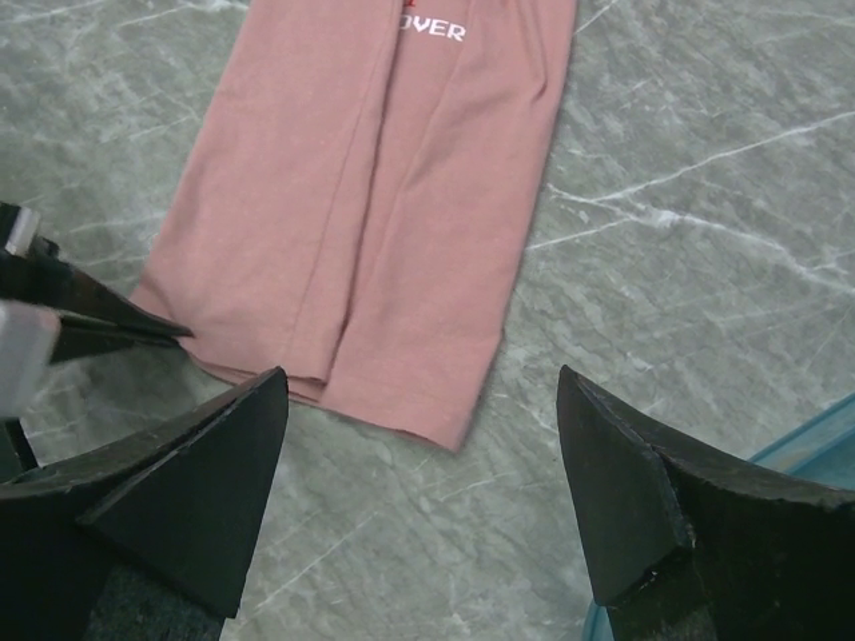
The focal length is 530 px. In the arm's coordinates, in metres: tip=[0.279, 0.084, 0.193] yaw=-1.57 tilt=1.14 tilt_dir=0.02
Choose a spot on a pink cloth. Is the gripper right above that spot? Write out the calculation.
Pink cloth: at (339, 243)
Spot straight below the gripper: (440, 425)
Gap right in the picture ≈ -0.069 m
Gap up in the picture ≈ 0.122 m
Picture right, in the arm's axes = (cos(yaw), sin(yaw)) = (cos(-1.57), sin(-1.57)) = (0.001, -1.000)
Picture up, in the arm's axes = (-sin(yaw), cos(yaw)) = (1.000, 0.001)
Move = gap right · picture right + gap up · picture up = -0.069 · (0.001, -1.000) + 0.122 · (1.000, 0.001) = (0.122, 0.069) m
Goal = tip + move = (0.279, 0.084) + (0.122, 0.069) = (0.401, 0.153) m
Distance to move = √(0.122² + 0.069²) = 0.140 m
Lined up (within 0.02 m)? 0.140 ≥ 0.02, so no
